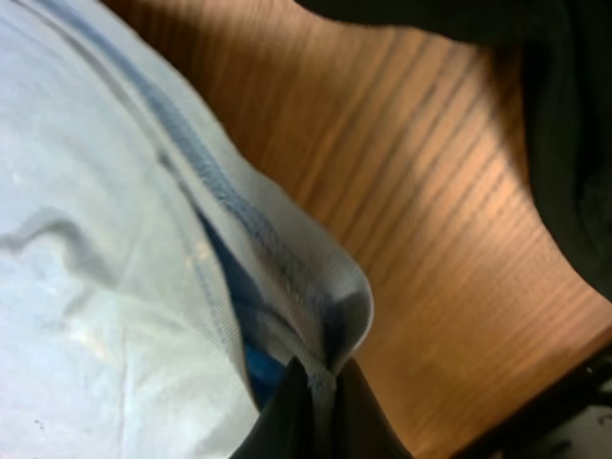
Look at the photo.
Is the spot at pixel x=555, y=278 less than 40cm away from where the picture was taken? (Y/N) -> Y
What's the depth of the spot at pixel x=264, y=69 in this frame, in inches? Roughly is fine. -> 7
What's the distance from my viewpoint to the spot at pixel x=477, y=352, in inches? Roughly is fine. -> 10
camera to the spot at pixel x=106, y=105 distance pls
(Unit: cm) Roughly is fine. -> 17
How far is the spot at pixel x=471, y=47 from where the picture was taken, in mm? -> 152
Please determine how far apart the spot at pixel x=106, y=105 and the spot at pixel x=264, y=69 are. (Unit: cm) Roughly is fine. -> 7
